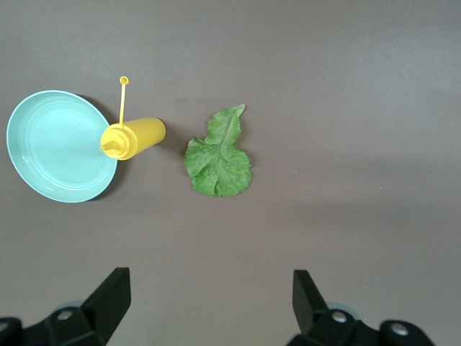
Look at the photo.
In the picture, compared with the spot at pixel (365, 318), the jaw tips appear higher.
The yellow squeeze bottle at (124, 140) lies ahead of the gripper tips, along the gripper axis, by 19.6 centimetres.
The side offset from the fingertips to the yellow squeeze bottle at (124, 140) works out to 12.3 centimetres to the left.
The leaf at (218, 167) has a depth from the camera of 49.6 centimetres.
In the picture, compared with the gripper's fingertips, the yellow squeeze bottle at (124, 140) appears higher.
